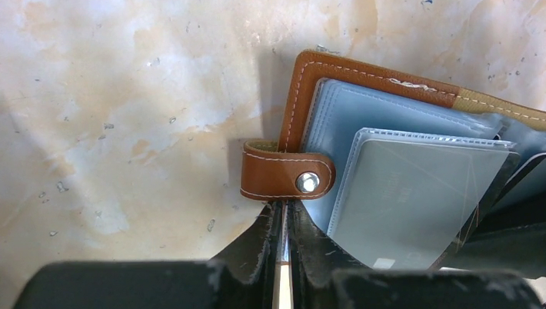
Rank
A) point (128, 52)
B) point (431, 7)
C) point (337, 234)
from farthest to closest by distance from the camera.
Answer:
point (431, 7), point (128, 52), point (337, 234)

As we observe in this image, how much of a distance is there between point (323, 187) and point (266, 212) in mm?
24

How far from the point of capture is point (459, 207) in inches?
4.80

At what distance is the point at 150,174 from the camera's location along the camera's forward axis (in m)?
0.133

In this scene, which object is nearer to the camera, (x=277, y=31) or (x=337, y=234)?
(x=337, y=234)

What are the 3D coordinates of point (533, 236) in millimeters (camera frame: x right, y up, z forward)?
(102, -32, 125)

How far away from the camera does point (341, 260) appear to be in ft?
0.260

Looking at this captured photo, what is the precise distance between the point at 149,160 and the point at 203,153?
0.021m

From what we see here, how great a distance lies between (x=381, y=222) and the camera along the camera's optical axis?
0.419 feet

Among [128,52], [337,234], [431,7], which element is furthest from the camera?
[431,7]

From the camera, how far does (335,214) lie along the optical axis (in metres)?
0.129

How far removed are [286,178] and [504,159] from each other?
3.02 inches

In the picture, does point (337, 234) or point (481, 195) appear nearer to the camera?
point (337, 234)

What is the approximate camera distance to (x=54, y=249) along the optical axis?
5.07 inches

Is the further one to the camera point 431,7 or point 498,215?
point 431,7

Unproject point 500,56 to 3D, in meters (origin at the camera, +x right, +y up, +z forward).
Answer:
(0.123, 0.053, 0.175)

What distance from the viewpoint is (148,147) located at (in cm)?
13.0

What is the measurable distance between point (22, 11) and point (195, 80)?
0.056 m

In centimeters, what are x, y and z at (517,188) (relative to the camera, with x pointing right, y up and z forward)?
(9.3, -1.3, 12.2)

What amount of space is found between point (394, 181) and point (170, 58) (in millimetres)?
93

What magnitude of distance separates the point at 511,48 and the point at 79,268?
21.8cm

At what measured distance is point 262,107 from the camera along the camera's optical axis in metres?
0.140

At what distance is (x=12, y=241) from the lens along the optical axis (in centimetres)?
12.3
